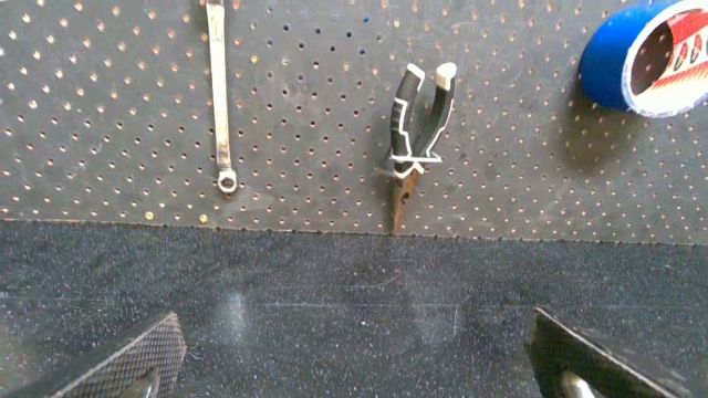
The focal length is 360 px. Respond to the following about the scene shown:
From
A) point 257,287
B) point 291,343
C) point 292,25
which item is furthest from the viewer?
point 257,287

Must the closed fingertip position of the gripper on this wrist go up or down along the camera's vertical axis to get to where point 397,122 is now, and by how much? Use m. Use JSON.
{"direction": "up", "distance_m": 0.102}

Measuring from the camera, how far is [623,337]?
305 millimetres

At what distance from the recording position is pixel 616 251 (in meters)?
0.427

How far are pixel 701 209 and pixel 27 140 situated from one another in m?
0.708

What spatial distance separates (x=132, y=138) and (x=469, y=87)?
0.313m

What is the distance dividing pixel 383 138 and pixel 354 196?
2.68 inches

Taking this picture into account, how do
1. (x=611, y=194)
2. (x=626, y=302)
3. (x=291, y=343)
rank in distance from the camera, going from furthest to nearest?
(x=611, y=194), (x=626, y=302), (x=291, y=343)

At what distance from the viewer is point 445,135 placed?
1.152ft

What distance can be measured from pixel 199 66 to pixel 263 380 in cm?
25.2

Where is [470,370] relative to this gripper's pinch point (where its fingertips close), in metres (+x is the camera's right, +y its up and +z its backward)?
(0.092, -0.090, -0.167)

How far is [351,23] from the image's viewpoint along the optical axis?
0.966 feet

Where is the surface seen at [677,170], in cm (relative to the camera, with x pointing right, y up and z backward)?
(36.3, 3.2, -38.9)

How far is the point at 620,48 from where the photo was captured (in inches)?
11.36

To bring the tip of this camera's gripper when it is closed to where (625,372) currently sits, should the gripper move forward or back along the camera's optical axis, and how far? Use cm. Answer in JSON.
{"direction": "back", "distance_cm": 3.3}

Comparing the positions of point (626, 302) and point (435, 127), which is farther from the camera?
point (626, 302)

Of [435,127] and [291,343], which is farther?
[435,127]

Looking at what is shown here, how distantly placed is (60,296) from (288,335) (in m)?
0.184

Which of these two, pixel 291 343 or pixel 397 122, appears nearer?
pixel 291 343

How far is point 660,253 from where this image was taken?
43.2 centimetres

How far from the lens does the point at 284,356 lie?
259 mm

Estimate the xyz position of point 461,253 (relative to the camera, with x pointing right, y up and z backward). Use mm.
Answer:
(126, -59, -391)

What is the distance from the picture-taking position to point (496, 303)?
0.329 m

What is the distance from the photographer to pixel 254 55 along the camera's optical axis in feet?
0.988

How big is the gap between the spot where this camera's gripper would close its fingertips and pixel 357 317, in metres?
0.211

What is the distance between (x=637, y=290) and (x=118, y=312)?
1.585 ft

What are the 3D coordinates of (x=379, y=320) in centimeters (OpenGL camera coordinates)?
(2.8, -10.0, -29.8)
